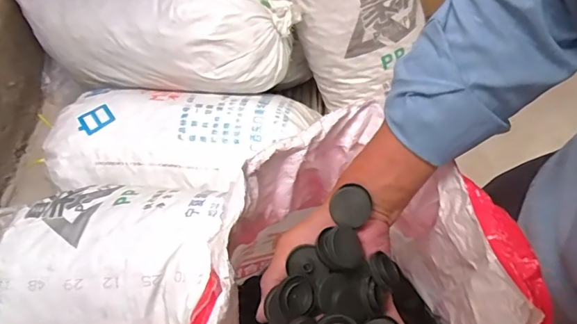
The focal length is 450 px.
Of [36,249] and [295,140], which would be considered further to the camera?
[36,249]

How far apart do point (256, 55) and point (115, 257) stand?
584mm

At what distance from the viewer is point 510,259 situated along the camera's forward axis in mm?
335

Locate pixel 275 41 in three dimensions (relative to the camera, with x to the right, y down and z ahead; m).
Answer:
(-0.034, -0.314, 1.161)

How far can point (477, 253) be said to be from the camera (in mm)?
366

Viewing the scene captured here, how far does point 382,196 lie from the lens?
36.9 centimetres

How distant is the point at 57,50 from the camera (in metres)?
1.231

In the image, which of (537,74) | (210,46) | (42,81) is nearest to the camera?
(537,74)

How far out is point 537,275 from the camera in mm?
329

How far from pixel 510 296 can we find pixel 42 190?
4.800 feet

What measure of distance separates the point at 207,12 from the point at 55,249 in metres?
0.619

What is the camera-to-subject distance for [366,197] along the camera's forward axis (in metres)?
0.362

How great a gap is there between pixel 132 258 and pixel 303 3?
73.4 centimetres

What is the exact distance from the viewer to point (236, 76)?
3.738ft

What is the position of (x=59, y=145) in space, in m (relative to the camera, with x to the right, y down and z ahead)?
(-0.581, -0.041, 1.129)

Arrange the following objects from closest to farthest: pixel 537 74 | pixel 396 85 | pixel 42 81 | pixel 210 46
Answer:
1. pixel 537 74
2. pixel 396 85
3. pixel 210 46
4. pixel 42 81

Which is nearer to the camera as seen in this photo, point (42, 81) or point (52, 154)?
point (52, 154)

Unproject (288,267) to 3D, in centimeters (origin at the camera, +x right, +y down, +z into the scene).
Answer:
(0.0, 8.2, 34.9)

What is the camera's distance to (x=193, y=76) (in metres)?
1.133

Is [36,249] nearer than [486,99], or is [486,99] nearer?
[486,99]

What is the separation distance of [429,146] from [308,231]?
0.117 metres

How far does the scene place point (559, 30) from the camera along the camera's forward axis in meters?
0.312

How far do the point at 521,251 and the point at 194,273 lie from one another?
1.978 ft
